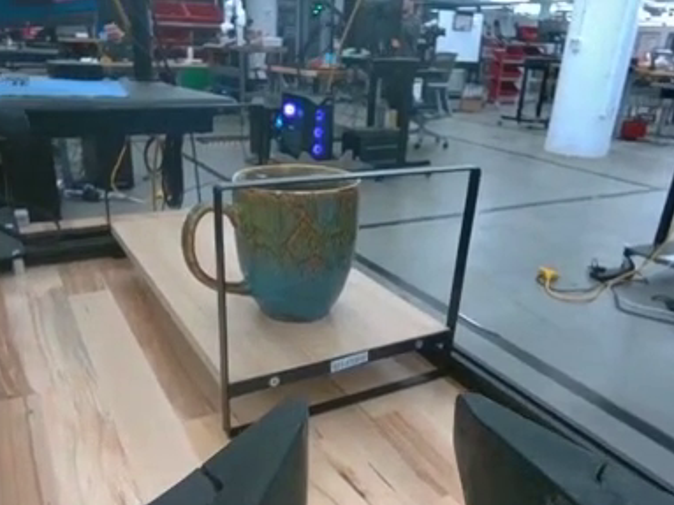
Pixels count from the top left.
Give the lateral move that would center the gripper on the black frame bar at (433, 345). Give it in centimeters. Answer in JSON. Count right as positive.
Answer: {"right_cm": 8}
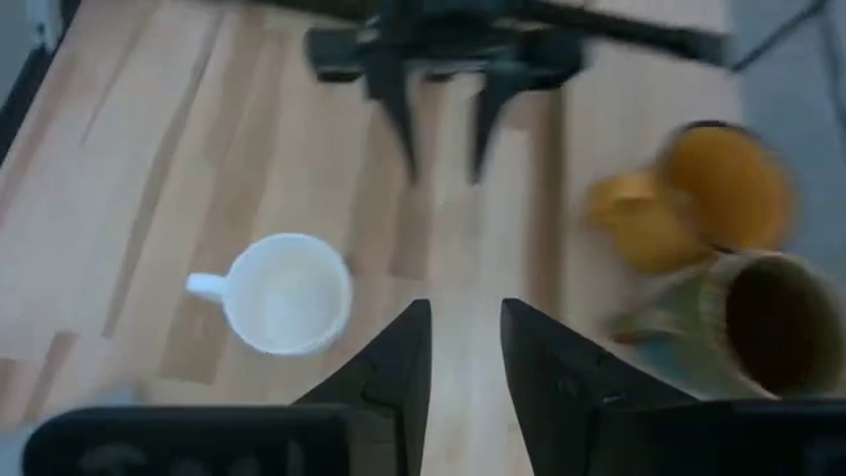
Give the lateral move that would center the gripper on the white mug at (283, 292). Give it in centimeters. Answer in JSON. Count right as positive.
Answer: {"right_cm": -11}
